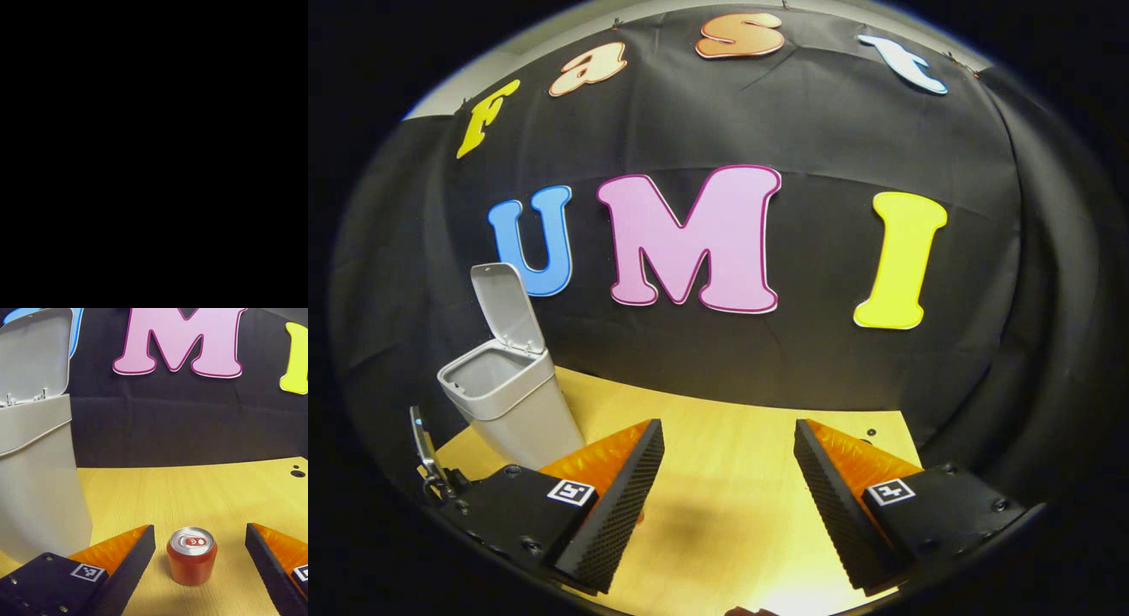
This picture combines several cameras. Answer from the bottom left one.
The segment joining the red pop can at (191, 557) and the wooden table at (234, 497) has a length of 315 mm.
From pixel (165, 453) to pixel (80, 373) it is 381 mm.
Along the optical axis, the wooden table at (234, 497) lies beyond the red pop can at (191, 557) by 266 mm.
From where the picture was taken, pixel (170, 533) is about 364 mm away.
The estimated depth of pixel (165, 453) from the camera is 611 mm.
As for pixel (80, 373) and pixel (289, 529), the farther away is pixel (80, 373).
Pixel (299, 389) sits 460 mm from the camera.
